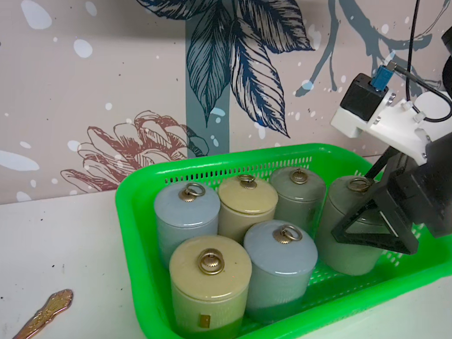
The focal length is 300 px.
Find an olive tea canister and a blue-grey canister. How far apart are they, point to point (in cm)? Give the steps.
Olive tea canister: at (210, 261), depth: about 27.7 cm
Blue-grey canister: at (186, 204), depth: about 34.5 cm
Gap across the image: about 6.0 cm
Depth gap = 34.5 - 27.7 = 6.8 cm
Total distance = sqrt(gap across the image^2 + depth gap^2) = sqrt(6.0^2 + 6.8^2) = 9.1 cm
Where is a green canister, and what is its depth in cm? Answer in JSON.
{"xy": [351, 259], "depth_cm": 35.6}
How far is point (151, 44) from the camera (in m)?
0.461
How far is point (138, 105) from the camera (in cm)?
50.1
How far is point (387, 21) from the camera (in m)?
0.593
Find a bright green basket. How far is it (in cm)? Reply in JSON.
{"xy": [442, 250], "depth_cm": 34.9}
